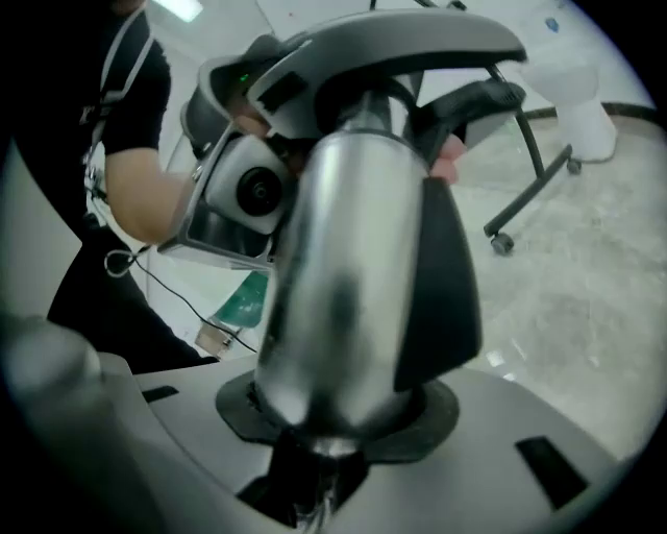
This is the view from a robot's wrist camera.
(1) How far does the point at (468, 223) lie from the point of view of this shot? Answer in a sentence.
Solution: The distance from the camera to the point at (468, 223) comes out to 503mm.
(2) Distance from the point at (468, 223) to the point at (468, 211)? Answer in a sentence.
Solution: A string stretched from the point at (468, 211) to the point at (468, 223) would measure 94mm.
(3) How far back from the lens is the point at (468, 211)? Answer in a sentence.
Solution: The point at (468, 211) has a depth from the camera of 541mm.
